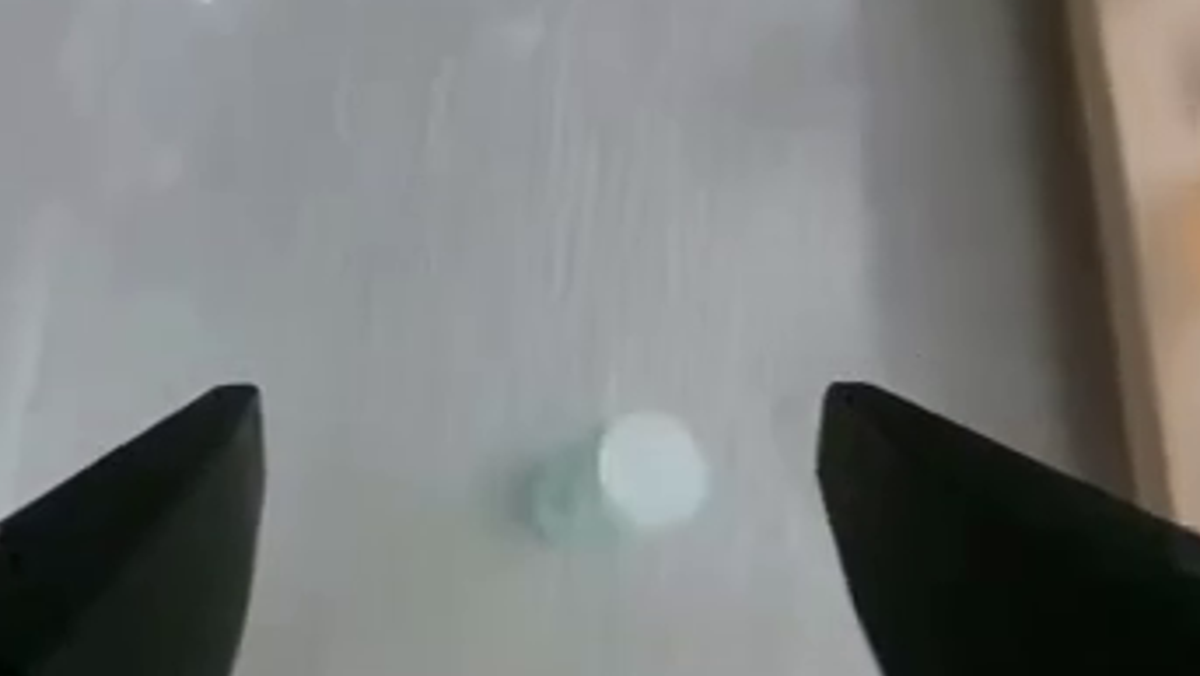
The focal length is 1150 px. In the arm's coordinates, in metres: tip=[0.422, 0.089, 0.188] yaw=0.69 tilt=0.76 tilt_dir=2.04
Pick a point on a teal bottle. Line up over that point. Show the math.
Teal bottle: pixel (617, 481)
Spot straight below the gripper: (353, 606)
Error right in the picture ~ 0.050 m
Error up in the picture ~ 0.023 m
Picture right, in the arm's axes = (cos(yaw), sin(yaw)) = (cos(0.69), sin(0.69)) = (0.771, 0.637)
Picture up, in the arm's axes = (-sin(yaw), cos(yaw)) = (-0.637, 0.771)
Move = error right * picture right + error up * picture up = 0.050 * (0.771, 0.637) + 0.023 * (-0.637, 0.771) = (0.024, 0.050) m
Goal = tip + move = (0.422, 0.089) + (0.024, 0.050) = (0.446, 0.139) m
Length of the move = sqrt(0.024**2 + 0.050**2) = 0.055 m
Already lined up (within 0.02 m)? 0.055 >= 0.02, so no
